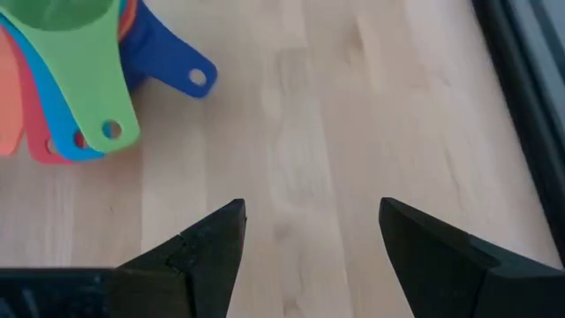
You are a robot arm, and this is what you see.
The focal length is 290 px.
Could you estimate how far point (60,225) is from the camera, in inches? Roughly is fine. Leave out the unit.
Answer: 8
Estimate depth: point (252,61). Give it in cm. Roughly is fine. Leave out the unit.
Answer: 24
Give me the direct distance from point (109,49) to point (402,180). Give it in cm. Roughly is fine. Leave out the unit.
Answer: 21
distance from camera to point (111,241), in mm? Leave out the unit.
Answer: 197
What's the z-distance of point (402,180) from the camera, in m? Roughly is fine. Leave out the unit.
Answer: 0.22
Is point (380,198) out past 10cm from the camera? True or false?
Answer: True.
